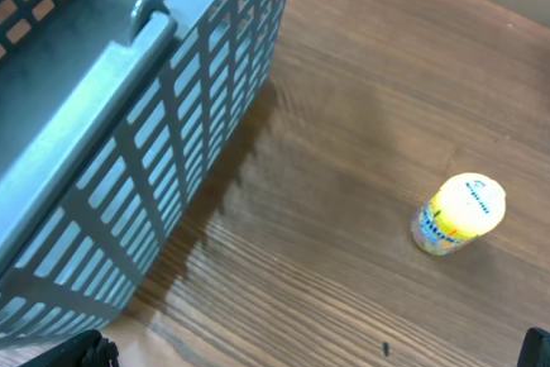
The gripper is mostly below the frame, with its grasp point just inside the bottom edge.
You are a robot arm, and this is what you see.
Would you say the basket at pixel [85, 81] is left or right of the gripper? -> left
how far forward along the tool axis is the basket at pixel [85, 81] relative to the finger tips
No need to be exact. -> about 6 centimetres
